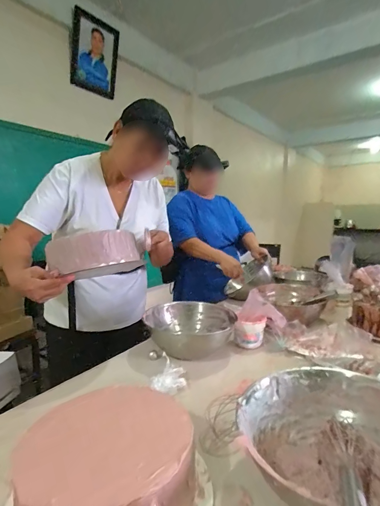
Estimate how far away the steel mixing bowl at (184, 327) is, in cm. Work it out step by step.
Opposite edges: (143, 318), (236, 318)
Actual size: about 24.8 cm
Apparent size = 236 - 143 = 93 px
Focal length: about 300 px
Distance = focal length * actual size / apparent size = 300 * 24.8 / 93 = 80.0 cm
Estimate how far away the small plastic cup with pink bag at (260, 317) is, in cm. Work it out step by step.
Opposite edges: (236, 343), (274, 306)
Actual size: about 14.5 cm
Apparent size = sqrt((274 - 236)^2 + (343 - 306)^2) = 53 px
Distance = focal length * actual size / apparent size = 300 * 14.5 / 53 = 82.1 cm
